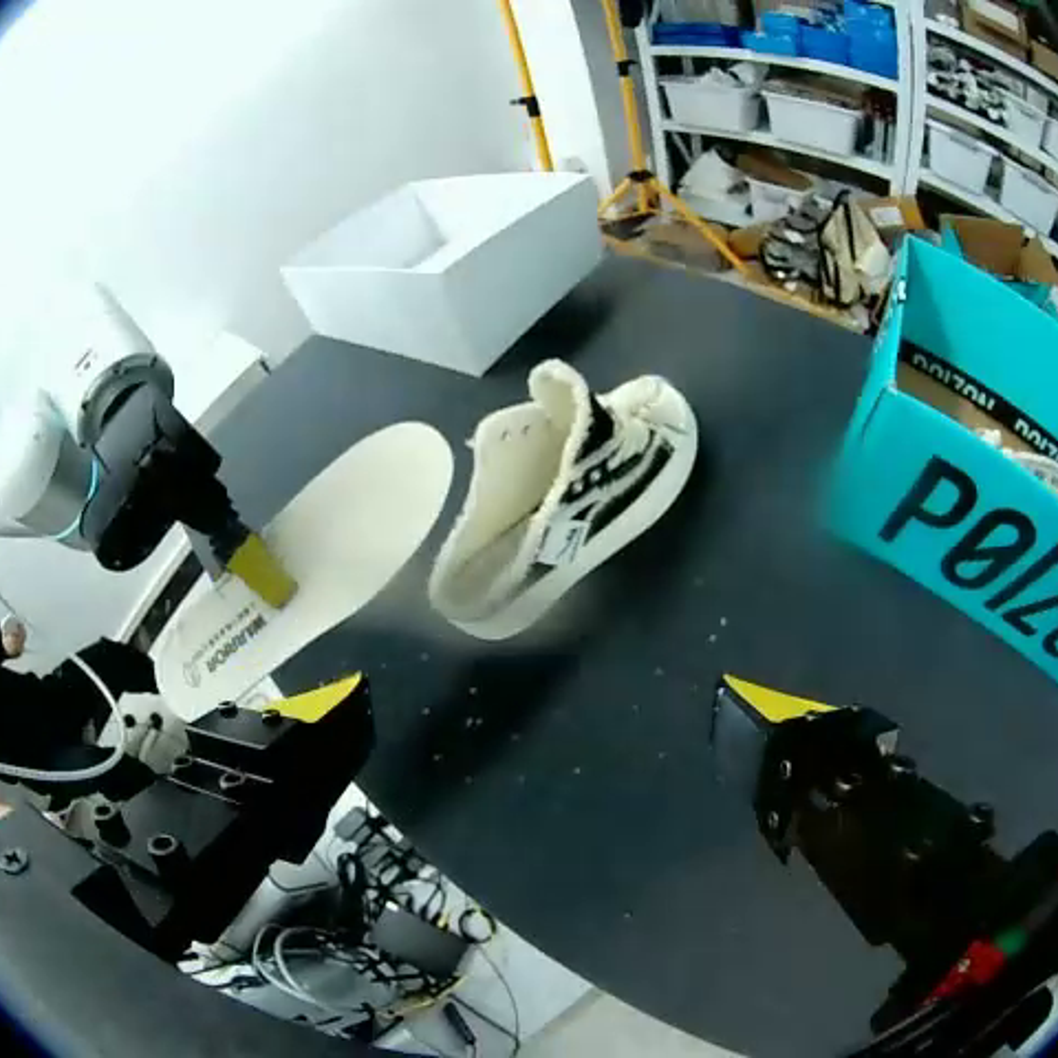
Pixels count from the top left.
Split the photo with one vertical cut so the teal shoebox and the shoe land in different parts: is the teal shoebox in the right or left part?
Right.
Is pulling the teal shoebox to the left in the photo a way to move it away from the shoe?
No.
